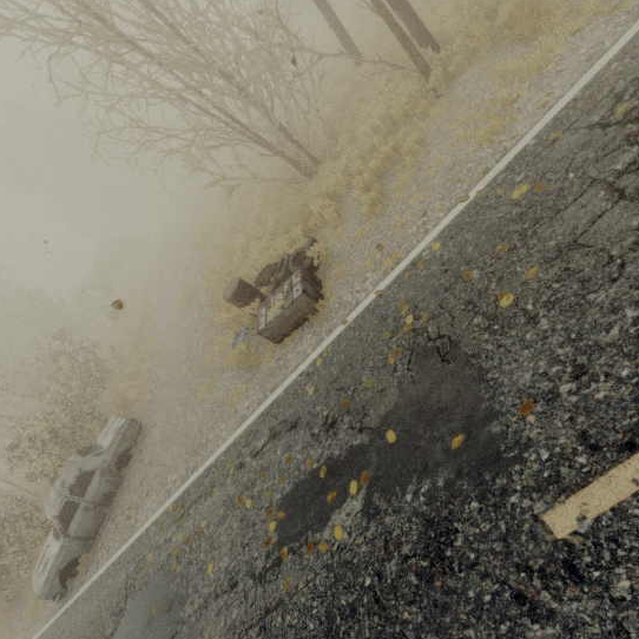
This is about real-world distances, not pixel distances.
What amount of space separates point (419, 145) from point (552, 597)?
6.71m

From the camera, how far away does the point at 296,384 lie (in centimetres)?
598

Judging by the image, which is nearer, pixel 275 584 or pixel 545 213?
pixel 545 213

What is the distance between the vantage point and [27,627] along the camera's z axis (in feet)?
33.4

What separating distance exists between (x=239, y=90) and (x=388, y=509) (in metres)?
8.74

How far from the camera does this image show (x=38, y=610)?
1022cm

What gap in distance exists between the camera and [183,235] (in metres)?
21.0

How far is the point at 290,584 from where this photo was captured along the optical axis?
4.11m

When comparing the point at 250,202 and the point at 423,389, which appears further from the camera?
the point at 250,202

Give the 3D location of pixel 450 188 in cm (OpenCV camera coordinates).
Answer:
(201, -199, 569)

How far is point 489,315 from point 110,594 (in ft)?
27.7

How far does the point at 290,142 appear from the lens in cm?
962

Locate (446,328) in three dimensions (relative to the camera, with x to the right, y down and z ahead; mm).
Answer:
(1440, 103, 4212)

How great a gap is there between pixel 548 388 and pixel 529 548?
1.23 m

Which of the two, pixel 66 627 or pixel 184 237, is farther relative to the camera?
pixel 184 237

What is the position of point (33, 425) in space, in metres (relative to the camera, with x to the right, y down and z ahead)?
(-8.57, 3.18, 11.67)

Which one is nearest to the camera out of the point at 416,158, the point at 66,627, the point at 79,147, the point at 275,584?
the point at 275,584

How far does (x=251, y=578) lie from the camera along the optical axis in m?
4.60

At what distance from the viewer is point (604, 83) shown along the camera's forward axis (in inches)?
167

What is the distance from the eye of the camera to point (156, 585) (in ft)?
20.2

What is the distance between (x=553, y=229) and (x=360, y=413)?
9.59 feet

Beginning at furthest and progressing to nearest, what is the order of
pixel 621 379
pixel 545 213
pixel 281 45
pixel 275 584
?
pixel 281 45
pixel 275 584
pixel 545 213
pixel 621 379
